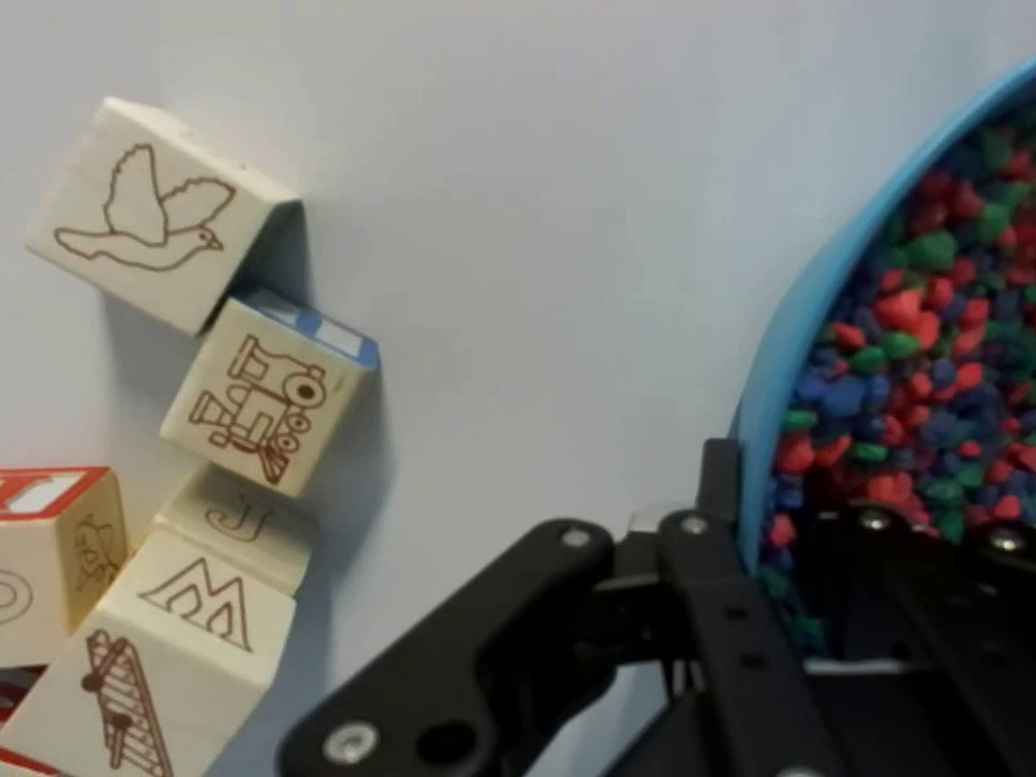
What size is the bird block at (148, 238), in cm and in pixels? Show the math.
True span ≈ 3.1 cm
Edge pixels: (115, 295), (204, 144)
Apparent span = √((204 − 115)² + (295 − 144)²) = 175 px
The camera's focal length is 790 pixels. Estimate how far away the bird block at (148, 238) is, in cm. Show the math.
Distance = focal length × true span / apparent span = 790 × 3.1 / 175 = 14.0 cm
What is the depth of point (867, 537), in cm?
12.2
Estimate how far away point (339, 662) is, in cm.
19.9
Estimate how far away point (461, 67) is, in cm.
16.7
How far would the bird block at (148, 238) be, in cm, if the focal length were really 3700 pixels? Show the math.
Distance = focal length × true span / apparent span = 3700 × 3.1 / 175 = 65.5 cm
